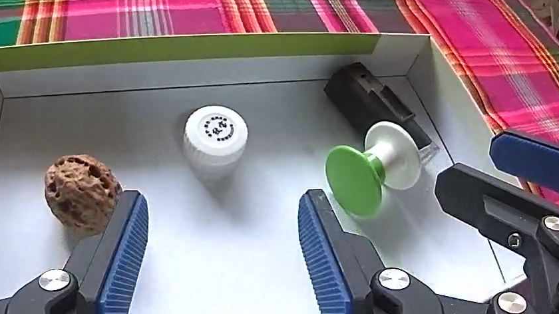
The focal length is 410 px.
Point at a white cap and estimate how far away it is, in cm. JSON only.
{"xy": [216, 135], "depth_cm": 17.2}
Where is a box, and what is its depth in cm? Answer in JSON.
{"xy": [223, 312], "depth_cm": 14.2}
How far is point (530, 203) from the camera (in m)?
0.095
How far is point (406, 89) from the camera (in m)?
0.233
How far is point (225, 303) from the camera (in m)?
0.144
